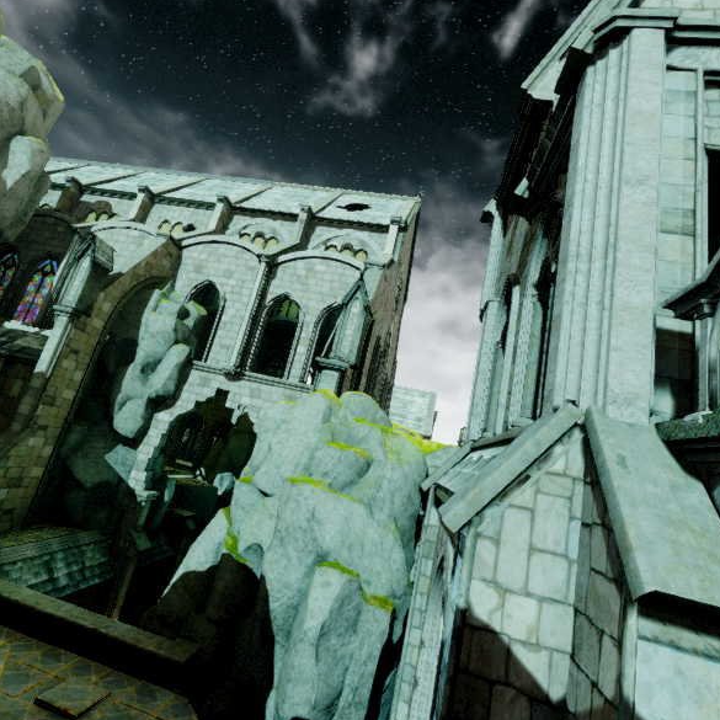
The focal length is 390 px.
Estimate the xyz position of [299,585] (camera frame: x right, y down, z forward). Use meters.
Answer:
(-1.50, 5.55, 9.88)

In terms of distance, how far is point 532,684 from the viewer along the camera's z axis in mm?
3702

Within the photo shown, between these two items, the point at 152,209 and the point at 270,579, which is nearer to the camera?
the point at 270,579

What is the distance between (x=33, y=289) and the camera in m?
38.4

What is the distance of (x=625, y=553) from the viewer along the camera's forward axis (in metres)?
3.03

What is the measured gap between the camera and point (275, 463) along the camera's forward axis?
1257 cm

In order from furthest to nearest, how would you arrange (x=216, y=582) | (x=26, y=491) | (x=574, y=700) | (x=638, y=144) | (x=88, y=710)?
(x=26, y=491) → (x=216, y=582) → (x=88, y=710) → (x=638, y=144) → (x=574, y=700)

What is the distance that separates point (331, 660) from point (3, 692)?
23.6ft

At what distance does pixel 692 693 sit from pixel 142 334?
69.6 ft

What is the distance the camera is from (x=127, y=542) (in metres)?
17.9

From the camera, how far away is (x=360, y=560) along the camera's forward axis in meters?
9.97

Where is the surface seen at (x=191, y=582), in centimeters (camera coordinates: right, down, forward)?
(-510, 670, 1199)

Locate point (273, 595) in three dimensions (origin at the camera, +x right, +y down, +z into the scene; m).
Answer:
(-2.21, 5.98, 10.19)

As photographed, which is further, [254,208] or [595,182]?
[254,208]

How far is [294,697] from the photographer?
8701mm

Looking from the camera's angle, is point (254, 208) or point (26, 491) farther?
point (254, 208)

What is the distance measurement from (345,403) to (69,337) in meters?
12.3

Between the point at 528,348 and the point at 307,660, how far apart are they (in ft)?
26.5

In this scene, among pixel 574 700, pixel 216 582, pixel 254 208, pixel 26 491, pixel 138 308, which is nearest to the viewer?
pixel 574 700

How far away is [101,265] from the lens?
55.7 ft

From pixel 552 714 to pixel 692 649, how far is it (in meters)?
1.50

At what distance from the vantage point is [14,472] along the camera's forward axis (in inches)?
597

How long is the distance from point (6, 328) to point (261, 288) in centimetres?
1197
